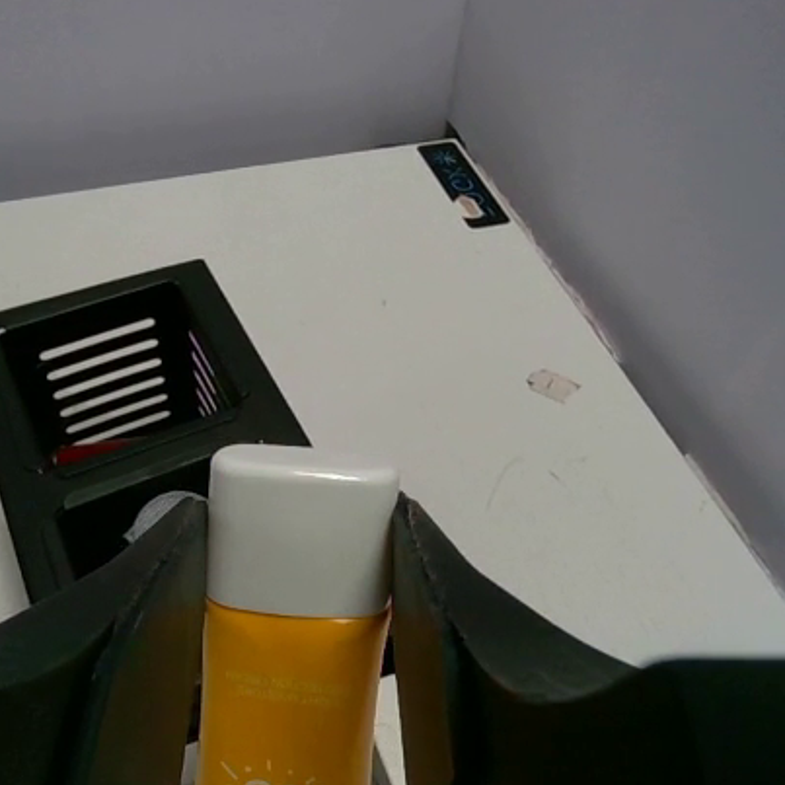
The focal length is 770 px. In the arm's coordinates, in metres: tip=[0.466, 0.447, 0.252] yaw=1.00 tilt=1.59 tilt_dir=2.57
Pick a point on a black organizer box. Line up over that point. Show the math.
Black organizer box: at (110, 388)
Going straight down, the gripper lands at: (301, 519)
Gap right in the picture ~ -0.087 m
Gap up in the picture ~ 0.160 m
Picture right, in the arm's axes = (cos(yaw), sin(yaw)) = (cos(1.00), sin(1.00)) = (0.540, 0.841)
Picture up, in the arm's axes = (-sin(yaw), cos(yaw)) = (-0.841, 0.540)
Move = gap right * picture right + gap up * picture up = -0.087 * (0.540, 0.841) + 0.160 * (-0.841, 0.540) = (-0.182, 0.013) m
Goal = tip + move = (0.466, 0.447) + (-0.182, 0.013) = (0.284, 0.460) m
Length of the move = sqrt((-0.182)**2 + 0.013**2) = 0.182 m
Already lined up (within 0.02 m)? 0.182 >= 0.02, so no
